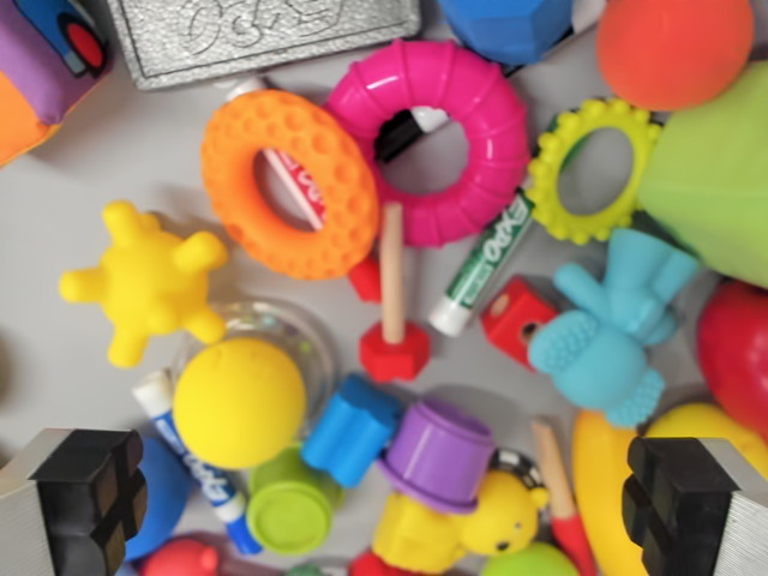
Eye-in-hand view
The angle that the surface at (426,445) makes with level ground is 40 deg.
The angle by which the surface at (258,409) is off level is 36 deg.
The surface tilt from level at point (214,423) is 14 deg.
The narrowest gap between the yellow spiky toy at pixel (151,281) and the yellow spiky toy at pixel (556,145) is 0.140 m.
